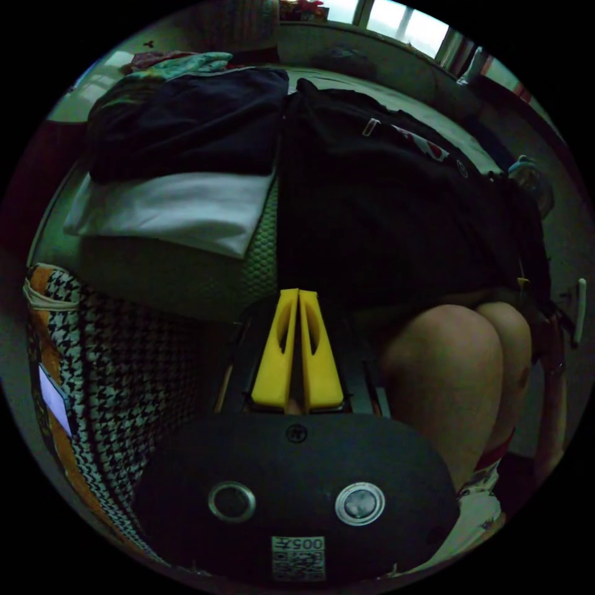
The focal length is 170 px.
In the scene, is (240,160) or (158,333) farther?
(158,333)

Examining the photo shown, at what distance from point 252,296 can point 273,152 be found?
0.784 ft

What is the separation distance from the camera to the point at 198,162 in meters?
0.181

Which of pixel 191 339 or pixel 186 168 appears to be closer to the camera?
pixel 186 168

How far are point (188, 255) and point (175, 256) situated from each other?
0.023 meters

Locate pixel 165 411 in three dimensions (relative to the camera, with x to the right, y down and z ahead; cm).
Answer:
(-45.5, 36.4, 40.6)

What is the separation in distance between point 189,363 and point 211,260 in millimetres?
567

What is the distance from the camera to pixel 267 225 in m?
0.222

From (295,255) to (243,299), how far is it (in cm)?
9.7

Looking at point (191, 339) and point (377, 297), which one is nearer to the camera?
point (377, 297)

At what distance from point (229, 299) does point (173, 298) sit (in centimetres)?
10.1

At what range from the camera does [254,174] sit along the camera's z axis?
21.7cm

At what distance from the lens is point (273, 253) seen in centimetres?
22.4

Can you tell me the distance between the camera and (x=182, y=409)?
528 millimetres

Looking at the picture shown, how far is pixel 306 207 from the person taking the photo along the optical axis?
8.77 inches

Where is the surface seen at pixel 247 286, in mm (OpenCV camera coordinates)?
(-73, -23, 233)

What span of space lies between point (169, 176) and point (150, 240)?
0.336ft

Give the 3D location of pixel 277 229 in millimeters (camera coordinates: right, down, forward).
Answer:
(-31, -100, 224)

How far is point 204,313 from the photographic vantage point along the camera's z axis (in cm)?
25.9

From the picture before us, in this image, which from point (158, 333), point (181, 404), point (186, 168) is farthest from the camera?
point (181, 404)

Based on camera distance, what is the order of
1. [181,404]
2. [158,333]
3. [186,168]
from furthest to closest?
[181,404] > [158,333] > [186,168]

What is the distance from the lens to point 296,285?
232 mm

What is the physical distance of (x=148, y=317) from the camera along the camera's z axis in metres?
0.376
